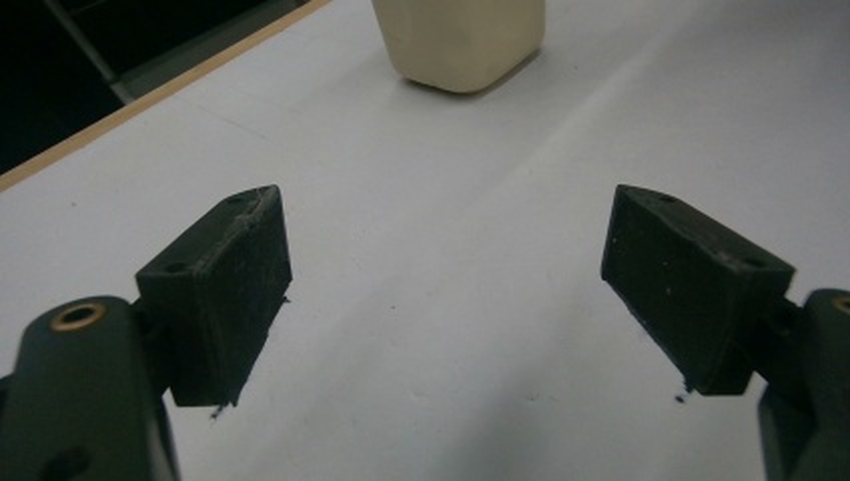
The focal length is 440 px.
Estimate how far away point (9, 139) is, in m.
1.256
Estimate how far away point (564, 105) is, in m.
0.232
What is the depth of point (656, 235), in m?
0.089
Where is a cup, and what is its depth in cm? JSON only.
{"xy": [462, 41], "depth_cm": 22.8}
